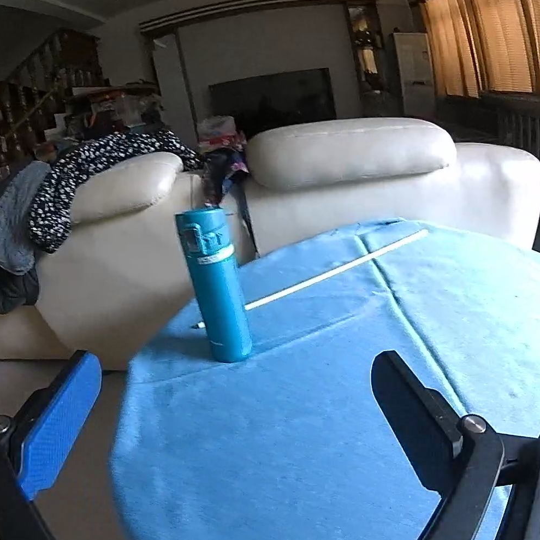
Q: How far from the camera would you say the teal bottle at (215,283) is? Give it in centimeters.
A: Looks like 41.8cm.
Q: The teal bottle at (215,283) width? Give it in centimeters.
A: It's about 6.0cm across.
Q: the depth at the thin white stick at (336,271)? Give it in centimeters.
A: It's roughly 63.3cm from the lens.
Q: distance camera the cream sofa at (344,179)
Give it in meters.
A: Its depth is about 0.730m.
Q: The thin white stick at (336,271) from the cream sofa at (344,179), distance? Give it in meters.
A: Straight line: 0.234m.
